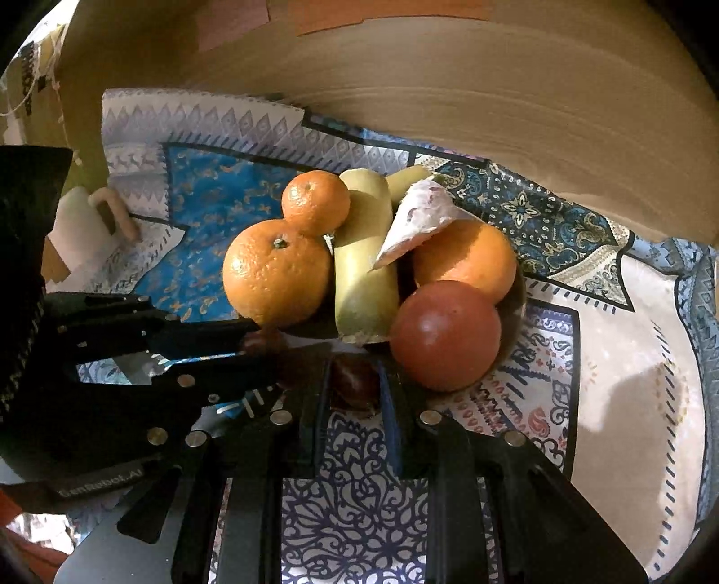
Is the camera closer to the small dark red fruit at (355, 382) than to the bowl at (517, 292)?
Yes

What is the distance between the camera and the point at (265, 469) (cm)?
5.7 centimeters

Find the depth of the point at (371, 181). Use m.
0.160 meters

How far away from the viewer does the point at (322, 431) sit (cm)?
7.8 centimeters

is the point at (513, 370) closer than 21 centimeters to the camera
Yes

